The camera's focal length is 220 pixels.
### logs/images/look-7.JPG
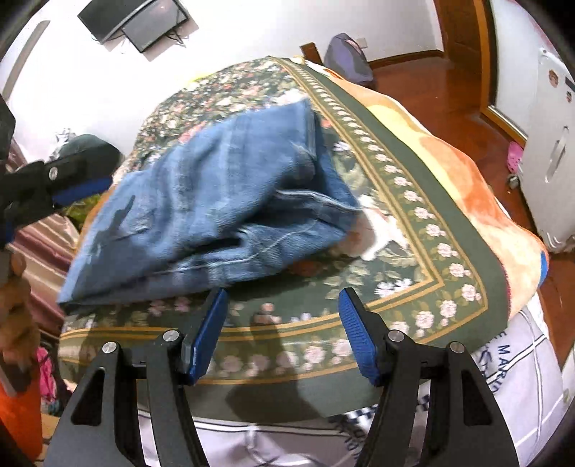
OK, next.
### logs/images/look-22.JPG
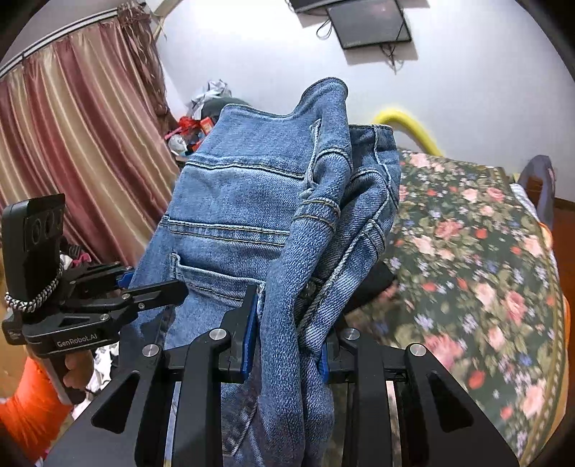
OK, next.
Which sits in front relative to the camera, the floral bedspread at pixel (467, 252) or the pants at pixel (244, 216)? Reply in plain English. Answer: The pants is nearer.
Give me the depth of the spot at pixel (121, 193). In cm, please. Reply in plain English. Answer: Around 125.0 cm.
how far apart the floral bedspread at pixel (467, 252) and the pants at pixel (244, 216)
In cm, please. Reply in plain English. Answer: That's roughly 39.8 cm.
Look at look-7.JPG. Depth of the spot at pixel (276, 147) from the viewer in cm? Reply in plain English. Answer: Estimated at 16.0 cm.
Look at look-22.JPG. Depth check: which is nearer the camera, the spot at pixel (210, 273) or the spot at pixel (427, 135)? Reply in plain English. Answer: The spot at pixel (210, 273) is nearer the lens.
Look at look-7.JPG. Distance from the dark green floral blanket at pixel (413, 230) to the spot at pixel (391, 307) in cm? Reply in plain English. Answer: They're about 6.4 cm apart.
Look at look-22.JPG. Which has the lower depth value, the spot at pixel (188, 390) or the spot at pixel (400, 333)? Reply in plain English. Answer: Looks like the spot at pixel (188, 390).
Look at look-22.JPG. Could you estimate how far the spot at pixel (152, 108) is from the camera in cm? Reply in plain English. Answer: 143.2 cm.
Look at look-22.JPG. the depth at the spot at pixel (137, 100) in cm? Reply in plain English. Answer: The depth is 124.5 cm.
